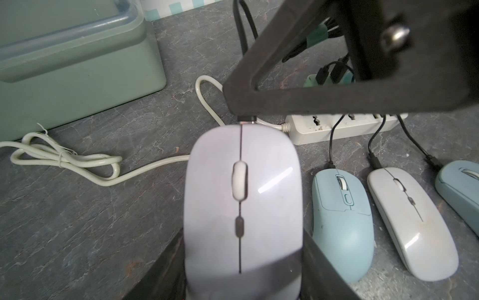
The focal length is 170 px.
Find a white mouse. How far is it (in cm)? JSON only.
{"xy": [243, 220], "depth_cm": 7.3}
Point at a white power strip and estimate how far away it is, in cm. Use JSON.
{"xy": [310, 127], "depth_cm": 22.4}
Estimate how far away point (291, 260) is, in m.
0.073
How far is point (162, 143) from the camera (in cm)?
25.2
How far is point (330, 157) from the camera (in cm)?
23.3
